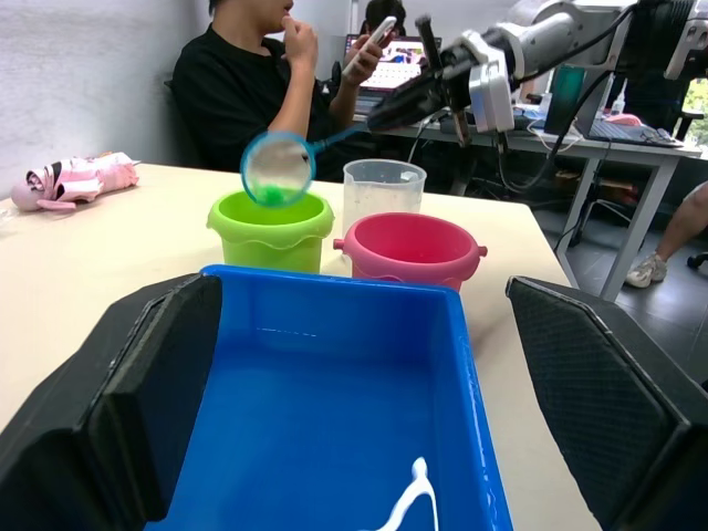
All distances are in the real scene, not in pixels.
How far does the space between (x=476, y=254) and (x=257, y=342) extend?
0.640ft

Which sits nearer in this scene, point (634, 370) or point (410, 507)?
point (634, 370)

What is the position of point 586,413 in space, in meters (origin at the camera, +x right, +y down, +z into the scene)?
(0.039, 0.025, 0.070)

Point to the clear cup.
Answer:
[383,190]

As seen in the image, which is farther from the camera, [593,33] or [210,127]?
[210,127]

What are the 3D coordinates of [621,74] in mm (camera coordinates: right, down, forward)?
(245, -172, 385)

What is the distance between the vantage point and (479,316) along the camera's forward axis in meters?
0.44

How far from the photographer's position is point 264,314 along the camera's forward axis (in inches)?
13.57

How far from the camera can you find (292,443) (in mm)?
279

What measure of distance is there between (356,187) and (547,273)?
25.7 centimetres

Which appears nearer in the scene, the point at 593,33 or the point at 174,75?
the point at 593,33

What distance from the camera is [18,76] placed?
63.5 centimetres

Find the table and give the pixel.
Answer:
(144, 249)

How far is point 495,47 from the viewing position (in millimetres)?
361

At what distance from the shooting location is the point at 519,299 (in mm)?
99

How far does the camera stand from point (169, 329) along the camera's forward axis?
0.226ft

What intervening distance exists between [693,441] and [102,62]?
37.63 inches

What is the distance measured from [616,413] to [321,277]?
0.28 meters

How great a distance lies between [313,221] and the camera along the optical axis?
39.5 cm
